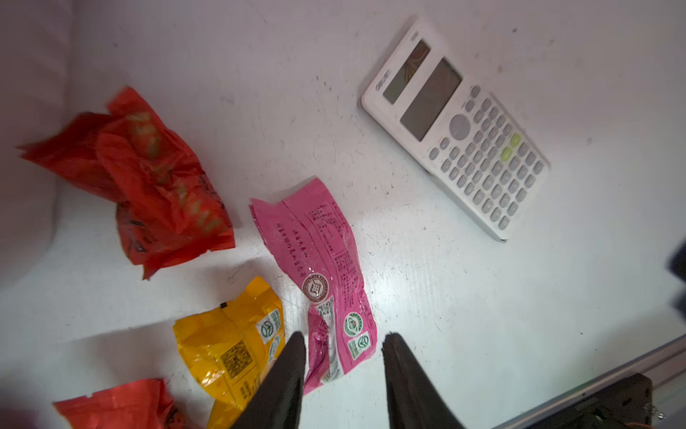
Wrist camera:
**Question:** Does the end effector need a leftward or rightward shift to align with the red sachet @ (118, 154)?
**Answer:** The answer is left.

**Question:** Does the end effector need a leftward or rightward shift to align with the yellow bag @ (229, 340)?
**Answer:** The answer is left.

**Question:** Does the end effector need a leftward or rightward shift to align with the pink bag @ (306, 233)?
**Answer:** The answer is left.

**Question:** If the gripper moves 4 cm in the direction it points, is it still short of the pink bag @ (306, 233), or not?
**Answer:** yes

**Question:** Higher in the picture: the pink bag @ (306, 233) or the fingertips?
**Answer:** In the picture, the pink bag @ (306, 233) appears higher than the fingertips.

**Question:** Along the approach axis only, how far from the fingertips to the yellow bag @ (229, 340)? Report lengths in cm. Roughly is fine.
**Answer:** Approx. 2 cm.

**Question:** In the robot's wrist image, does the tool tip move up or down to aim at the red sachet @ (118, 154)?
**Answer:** Head up to aim at the red sachet @ (118, 154).

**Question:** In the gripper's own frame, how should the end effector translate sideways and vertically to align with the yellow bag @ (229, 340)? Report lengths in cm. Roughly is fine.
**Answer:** In the end effector's frame, pointing the fingers straight at the yellow bag @ (229, 340) calls for a shift of 6 cm left and 3 cm down.

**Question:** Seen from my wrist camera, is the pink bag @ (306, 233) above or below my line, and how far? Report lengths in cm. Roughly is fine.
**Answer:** 1 cm up.

